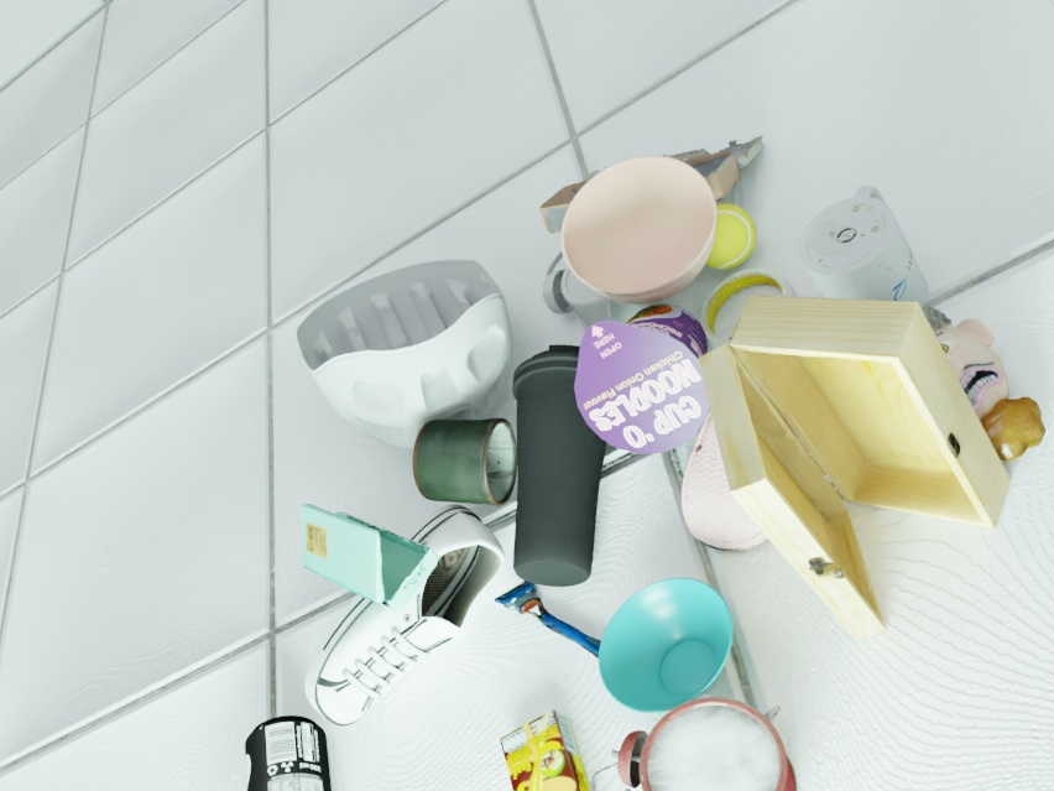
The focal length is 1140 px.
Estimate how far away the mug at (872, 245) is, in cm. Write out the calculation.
Edge pixels: (800, 255), (915, 256)
Real span: about 10.2 cm
Apparent span = sqrt((915 - 800)^2 + (256 - 255)^2) = 115 px
Depth = focal length * real span / apparent span = 1140 * 10.2 / 115 = 101.1 cm
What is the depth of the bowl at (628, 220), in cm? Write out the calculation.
Edge pixels: (559, 231), (715, 231)
Real span: about 15.2 cm
Apparent span = 715 - 559 = 156 px
Depth = focal length * real span / apparent span = 1140 * 15.2 / 156 = 111.1 cm
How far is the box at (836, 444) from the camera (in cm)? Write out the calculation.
Edge pixels: (779, 296), (977, 524)
Real span: about 22.2 cm
Apparent span = sqrt((977 - 779)^2 + (524 - 296)^2) = 302 px
Depth = focal length * real span / apparent span = 1140 * 22.2 / 302 = 83.8 cm
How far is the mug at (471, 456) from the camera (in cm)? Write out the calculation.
Edge pixels: (412, 461), (516, 461)
Real span: about 10.4 cm
Apparent span = 516 - 412 = 104 px
Depth = focal length * real span / apparent span = 1140 * 10.4 / 104 = 114.0 cm
